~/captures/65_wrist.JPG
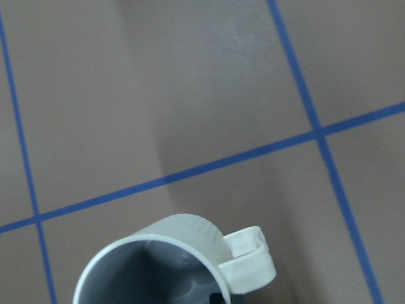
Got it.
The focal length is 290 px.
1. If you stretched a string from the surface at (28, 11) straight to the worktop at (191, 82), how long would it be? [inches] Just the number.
11.7
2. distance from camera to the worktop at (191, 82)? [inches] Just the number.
14.8
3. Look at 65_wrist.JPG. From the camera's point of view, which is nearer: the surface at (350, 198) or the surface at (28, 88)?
surface at (350, 198)
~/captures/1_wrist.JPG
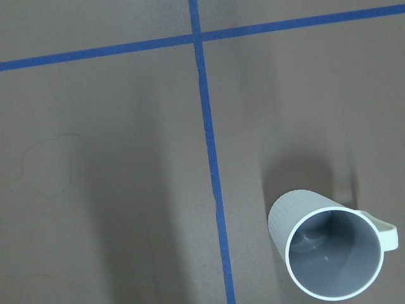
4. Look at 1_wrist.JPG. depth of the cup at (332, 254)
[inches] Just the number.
12.6
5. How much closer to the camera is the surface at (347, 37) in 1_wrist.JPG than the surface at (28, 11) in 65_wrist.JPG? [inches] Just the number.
4.5
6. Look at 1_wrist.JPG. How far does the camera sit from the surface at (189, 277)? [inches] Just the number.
14.1
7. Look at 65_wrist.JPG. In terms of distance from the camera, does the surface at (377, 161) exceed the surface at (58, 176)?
No
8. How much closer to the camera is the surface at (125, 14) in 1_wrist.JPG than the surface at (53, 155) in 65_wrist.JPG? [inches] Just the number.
3.3
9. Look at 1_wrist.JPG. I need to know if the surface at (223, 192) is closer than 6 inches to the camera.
No
